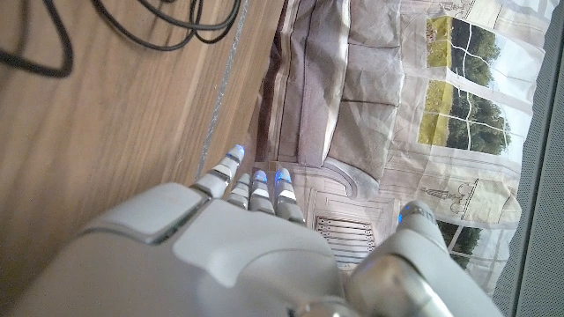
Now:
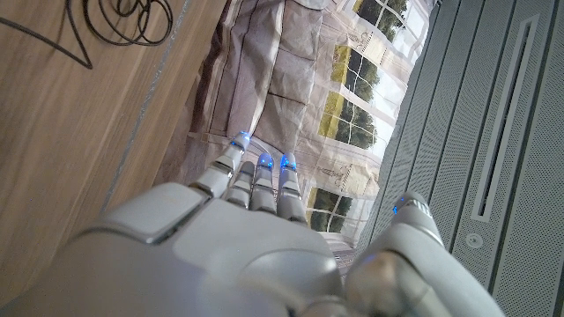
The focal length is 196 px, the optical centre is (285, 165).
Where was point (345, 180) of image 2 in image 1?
[468, 203]
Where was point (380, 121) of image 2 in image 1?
[510, 109]
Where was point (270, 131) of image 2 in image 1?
[349, 148]
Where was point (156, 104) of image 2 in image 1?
[220, 137]
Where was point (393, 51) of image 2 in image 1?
[513, 8]
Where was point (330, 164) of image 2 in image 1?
[440, 182]
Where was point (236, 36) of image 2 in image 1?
[297, 42]
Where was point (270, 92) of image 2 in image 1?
[344, 99]
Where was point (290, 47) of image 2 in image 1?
[362, 39]
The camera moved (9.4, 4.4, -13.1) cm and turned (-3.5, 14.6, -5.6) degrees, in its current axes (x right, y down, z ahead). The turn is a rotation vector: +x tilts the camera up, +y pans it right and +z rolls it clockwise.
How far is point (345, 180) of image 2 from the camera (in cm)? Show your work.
In image 1: (468, 203)
Lens distortion: small
Corrected for the turn = (468, 203) rotated by (3.5, -14.6, 5.6) degrees = (387, 198)
Parallax in x = 387 - 345 = 42 px
Pixels from centre = 387 - 285 = 102 px
Depth = (focal length · move right - pixels from centre · move ahead) / parallax = (196 · 9.4 - 102 · (-13.1)) / 42 = (1842.4 - (-1336.2)) / 42 = 3178.6 / 42 = 75.7 cm
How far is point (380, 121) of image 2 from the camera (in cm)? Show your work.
In image 1: (510, 109)
Lens distortion: small
Corrected for the turn = (510, 109) rotated by (3.5, -14.6, 5.6) degrees = (425, 125)
Parallax in x = 425 - 380 = 45 px
Pixels from centre = 425 - 285 = 140 px
Depth = (focal length · move right - pixels from centre · move ahead) / parallax = (196 · 9.4 - 140 · (-13.1)) / 45 = (1842.4 - (-1834)) / 45 = 3676.4 / 45 = 81.7 cm
